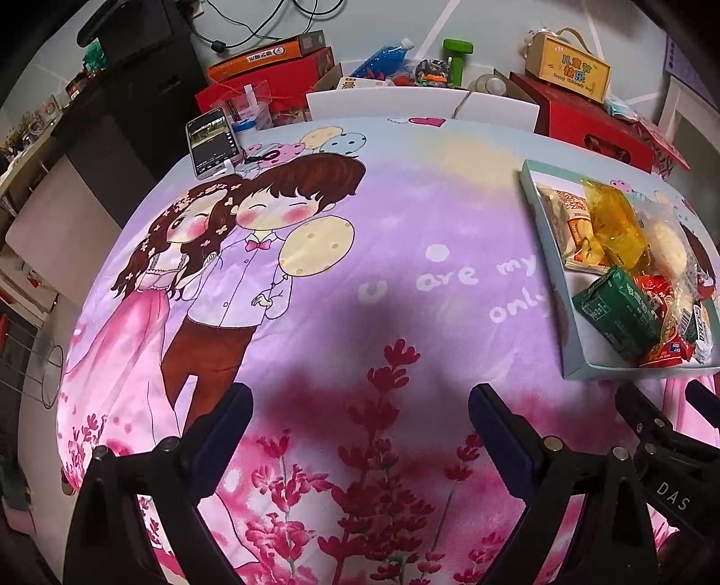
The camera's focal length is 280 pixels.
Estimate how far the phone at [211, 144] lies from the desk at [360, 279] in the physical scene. Approximately 35.2 cm.
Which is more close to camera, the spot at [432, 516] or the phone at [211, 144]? The spot at [432, 516].
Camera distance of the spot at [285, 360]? Approximately 18.4 cm.
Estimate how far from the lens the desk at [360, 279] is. Approximately 20.7 cm.
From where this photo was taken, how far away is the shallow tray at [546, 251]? Approximately 19.1 cm.
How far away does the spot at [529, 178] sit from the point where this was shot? Approximately 21.2 cm.
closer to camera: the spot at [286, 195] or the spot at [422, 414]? The spot at [422, 414].
